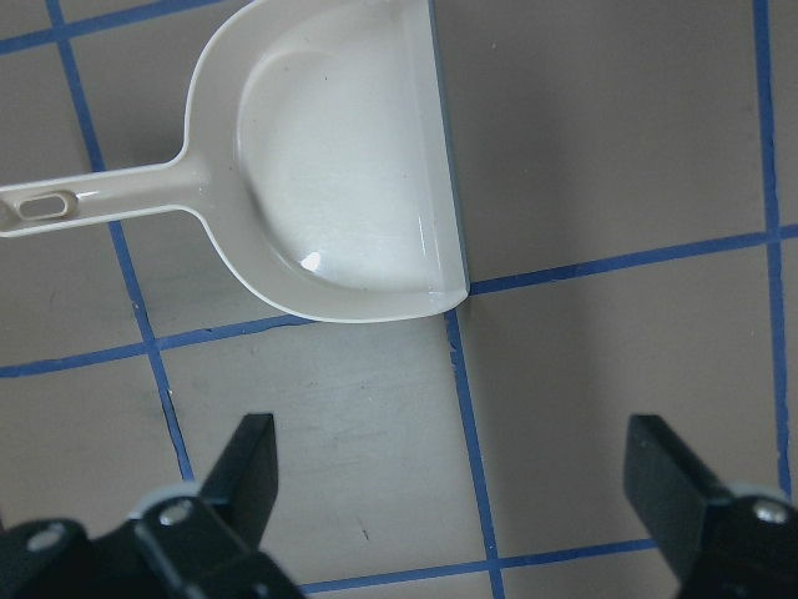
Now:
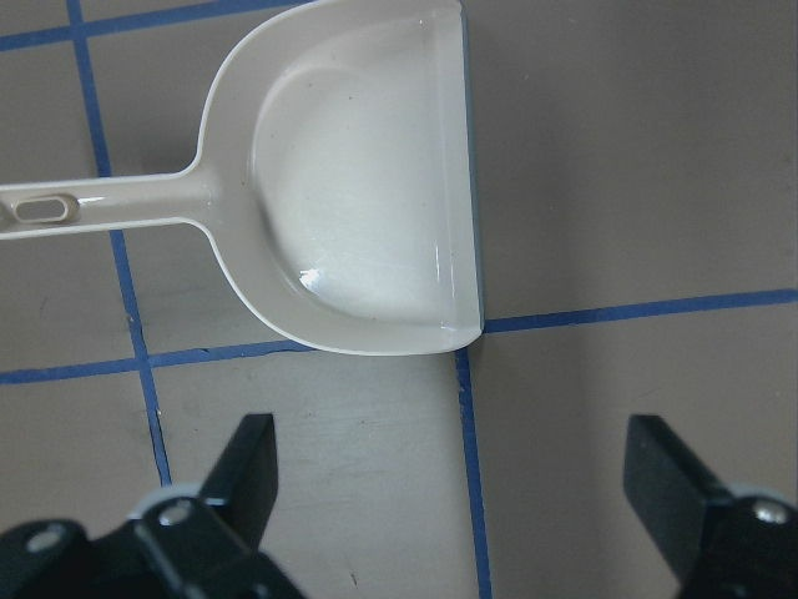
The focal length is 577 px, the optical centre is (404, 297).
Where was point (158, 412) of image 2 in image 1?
[170, 391]
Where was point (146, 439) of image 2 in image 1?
[160, 418]
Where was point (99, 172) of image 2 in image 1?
[93, 168]
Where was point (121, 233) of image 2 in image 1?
[119, 224]
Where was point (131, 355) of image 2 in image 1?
[139, 339]
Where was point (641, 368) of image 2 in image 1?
[622, 318]
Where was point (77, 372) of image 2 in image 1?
[90, 359]
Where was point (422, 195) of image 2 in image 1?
[402, 167]
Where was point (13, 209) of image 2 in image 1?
[16, 208]
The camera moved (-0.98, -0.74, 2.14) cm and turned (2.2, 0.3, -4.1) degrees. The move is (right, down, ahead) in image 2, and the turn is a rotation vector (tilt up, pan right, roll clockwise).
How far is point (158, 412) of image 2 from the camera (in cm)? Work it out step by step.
Match in image 1: (170, 391)
Lens distortion: small
Corrected for the turn = (170, 391) rotated by (-2.2, -0.3, 4.1) degrees = (158, 397)
Disparity in y = 397 - 412 = -15 px
Pixels from centre = 397 - 297 = 100 px
Depth = (focal length * move down - pixels from centre * move ahead) / disparity = (577 * (-0.74) - 100 * 2.14) / (-15) = (-426.98 - 214) / (-15) = -640.98 / (-15) = 42.7 cm
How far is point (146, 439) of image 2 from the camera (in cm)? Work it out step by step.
Match in image 1: (160, 418)
Lens distortion: small
Corrected for the turn = (160, 418) rotated by (-2.2, -0.3, 4.1) degrees = (145, 423)
Disparity in y = 423 - 439 = -16 px
Pixels from centre = 423 - 297 = 126 px
Depth = (focal length * move down - pixels from centre * move ahead) / disparity = (577 * (-0.74) - 126 * 2.14) / (-16) = (-426.98 - 269.64) / (-16) = -696.62 / (-16) = 43.5 cm
